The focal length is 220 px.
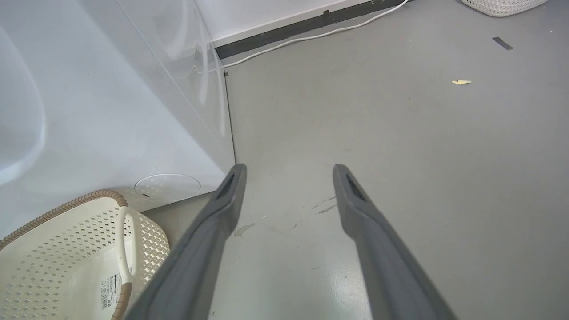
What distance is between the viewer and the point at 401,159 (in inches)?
18.25

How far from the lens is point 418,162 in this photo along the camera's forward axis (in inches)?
17.85

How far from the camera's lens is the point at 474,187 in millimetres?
404

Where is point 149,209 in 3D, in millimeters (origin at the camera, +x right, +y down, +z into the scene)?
(-285, 112, 464)

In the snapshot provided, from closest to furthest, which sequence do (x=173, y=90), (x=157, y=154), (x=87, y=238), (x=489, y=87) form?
(x=173, y=90)
(x=157, y=154)
(x=87, y=238)
(x=489, y=87)

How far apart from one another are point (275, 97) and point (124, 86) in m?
0.440

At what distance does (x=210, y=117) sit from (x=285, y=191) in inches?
8.64

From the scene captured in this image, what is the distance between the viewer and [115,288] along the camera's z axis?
0.415 meters

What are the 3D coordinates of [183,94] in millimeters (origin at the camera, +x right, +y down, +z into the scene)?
(-147, -95, 325)

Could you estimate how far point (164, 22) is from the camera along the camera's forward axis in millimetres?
332

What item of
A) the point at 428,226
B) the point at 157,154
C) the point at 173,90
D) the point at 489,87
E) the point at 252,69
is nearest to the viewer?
the point at 173,90

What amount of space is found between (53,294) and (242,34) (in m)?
0.831

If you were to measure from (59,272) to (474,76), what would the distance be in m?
1.070

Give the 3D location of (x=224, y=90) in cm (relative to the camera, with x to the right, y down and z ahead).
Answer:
(-17.4, -20.2, 65.9)

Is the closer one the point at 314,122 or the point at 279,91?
the point at 314,122

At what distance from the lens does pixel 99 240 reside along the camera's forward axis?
1.452 ft

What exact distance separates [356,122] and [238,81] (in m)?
0.397

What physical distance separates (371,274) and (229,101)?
2.170ft

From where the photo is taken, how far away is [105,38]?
189 mm

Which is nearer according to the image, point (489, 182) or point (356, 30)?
point (489, 182)

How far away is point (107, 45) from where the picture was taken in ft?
0.635

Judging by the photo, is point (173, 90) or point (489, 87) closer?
point (173, 90)

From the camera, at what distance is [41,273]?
1.309ft
